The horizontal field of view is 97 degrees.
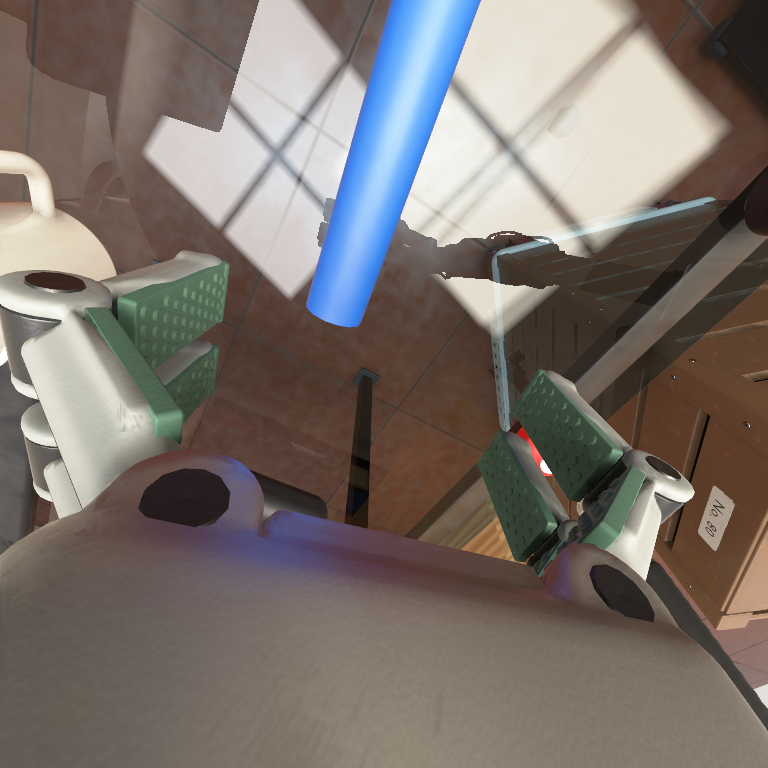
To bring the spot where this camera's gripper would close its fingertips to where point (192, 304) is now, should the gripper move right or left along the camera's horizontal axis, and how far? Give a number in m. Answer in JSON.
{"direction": "left", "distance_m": 0.048}

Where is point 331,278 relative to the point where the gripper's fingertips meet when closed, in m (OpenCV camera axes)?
(-0.032, -0.070, 0.102)

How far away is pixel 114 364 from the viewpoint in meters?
0.05

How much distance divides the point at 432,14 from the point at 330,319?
16.7cm

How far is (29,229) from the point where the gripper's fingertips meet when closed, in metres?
0.25

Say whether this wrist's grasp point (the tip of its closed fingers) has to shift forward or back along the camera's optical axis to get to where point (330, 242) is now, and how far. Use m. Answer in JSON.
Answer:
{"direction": "forward", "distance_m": 0.096}

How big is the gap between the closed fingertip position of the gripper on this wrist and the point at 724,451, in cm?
34.7

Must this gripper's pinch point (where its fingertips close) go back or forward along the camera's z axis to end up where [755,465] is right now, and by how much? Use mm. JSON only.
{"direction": "forward", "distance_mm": 140}

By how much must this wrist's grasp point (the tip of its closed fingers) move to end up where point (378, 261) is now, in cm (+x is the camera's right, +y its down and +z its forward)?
(0.0, -8.2, 10.4)

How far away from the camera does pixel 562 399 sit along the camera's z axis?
0.363 ft

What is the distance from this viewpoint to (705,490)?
327mm

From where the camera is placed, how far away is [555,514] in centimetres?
10.9

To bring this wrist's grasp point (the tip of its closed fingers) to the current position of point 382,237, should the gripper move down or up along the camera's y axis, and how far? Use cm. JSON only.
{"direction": "up", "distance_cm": 9.4}

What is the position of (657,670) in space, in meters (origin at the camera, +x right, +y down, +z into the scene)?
(0.029, 0.030, 0.036)

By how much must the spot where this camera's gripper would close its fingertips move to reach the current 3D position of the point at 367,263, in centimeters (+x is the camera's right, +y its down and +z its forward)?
(-0.7, -7.9, 9.9)

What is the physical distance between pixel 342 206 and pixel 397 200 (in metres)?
0.04

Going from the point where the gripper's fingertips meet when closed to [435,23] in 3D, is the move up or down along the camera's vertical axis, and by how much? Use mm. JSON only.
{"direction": "up", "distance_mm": 176}

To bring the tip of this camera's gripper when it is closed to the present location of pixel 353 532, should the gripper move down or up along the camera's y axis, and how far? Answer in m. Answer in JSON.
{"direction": "down", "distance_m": 0.021}

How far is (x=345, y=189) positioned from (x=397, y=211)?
3.5 cm

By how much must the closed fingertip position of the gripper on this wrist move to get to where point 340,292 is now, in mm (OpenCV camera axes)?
(-26, -61, 105)
